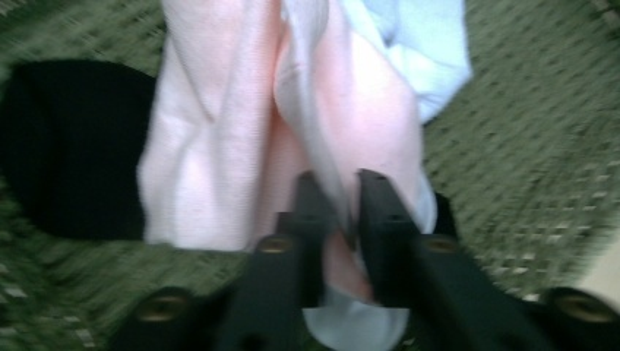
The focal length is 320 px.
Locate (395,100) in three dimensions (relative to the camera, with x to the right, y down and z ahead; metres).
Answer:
(0.030, -0.027, 0.113)

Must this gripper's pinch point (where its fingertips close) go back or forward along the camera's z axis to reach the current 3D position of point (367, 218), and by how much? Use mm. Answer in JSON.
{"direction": "back", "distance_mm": 29}

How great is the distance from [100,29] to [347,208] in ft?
0.52

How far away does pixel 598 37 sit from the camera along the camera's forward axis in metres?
0.23

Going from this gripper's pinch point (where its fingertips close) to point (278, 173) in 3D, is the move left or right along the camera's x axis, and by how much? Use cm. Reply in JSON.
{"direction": "left", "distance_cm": 1.9}

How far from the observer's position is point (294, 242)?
0.233 ft

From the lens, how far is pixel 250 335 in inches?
1.88

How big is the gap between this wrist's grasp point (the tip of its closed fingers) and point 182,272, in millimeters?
91

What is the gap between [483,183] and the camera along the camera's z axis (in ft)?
0.64

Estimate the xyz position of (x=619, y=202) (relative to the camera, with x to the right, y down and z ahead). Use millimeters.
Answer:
(130, 11, 133)

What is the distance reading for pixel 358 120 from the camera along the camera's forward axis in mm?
104

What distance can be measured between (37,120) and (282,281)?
14.1cm

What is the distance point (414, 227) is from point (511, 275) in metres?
0.10

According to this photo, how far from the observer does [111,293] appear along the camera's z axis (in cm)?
14.5

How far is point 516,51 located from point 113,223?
0.26m

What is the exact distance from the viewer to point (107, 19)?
0.16m

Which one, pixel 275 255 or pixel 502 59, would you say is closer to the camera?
pixel 275 255

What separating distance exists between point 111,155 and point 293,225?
4.32 inches

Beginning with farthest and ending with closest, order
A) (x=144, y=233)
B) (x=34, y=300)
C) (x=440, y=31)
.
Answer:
(x=440, y=31)
(x=144, y=233)
(x=34, y=300)

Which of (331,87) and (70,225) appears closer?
(331,87)

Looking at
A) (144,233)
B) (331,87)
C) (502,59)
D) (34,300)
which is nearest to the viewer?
(331,87)

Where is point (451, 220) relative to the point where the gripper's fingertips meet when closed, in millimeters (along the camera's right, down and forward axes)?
(68, 17, 60)

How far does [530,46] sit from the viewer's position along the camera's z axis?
217 millimetres

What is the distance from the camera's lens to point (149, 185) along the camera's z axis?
0.12 metres

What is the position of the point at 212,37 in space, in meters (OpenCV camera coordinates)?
(-0.026, -0.037, 0.084)

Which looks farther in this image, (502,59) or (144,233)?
(502,59)

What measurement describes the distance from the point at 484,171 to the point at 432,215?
0.07 m
